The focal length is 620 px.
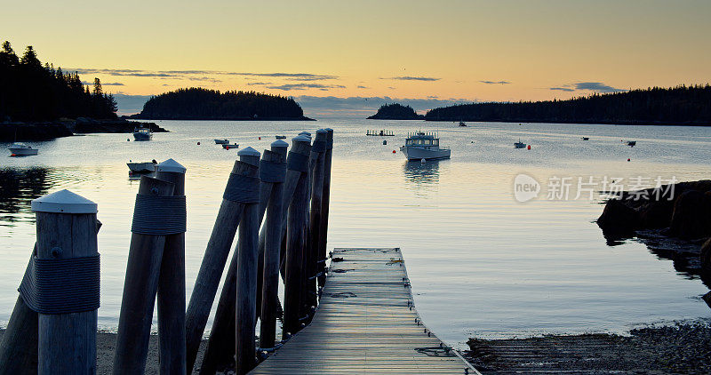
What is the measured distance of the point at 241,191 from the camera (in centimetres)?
622

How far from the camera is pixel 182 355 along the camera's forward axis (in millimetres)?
5180

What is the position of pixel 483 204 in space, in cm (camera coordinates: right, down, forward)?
(747, 101, 3612)

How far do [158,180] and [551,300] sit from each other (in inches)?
536

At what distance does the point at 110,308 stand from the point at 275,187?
8.32m

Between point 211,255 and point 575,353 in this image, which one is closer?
point 211,255

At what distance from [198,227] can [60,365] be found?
22.8m

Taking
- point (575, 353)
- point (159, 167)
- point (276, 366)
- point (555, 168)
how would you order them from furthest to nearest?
1. point (555, 168)
2. point (575, 353)
3. point (276, 366)
4. point (159, 167)

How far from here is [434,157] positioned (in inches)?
2963

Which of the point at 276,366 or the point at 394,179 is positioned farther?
the point at 394,179

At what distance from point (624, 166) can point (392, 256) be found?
66.0 meters

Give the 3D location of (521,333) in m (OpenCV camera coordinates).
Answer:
(3.51, 3.10, 13.17)

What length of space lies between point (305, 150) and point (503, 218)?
22.4 m

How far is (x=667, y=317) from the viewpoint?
47.8ft

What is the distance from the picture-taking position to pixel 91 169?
184ft

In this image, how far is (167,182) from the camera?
439 centimetres

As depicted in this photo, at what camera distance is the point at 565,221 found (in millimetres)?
29953

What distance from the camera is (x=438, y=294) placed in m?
16.3

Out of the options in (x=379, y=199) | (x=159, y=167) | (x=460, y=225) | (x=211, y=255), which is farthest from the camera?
(x=379, y=199)

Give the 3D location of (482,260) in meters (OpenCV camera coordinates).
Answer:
(4.22, 2.44, 20.72)

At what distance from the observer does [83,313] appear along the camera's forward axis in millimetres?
3344

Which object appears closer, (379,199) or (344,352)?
(344,352)

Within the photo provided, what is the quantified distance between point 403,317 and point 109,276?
10885 mm
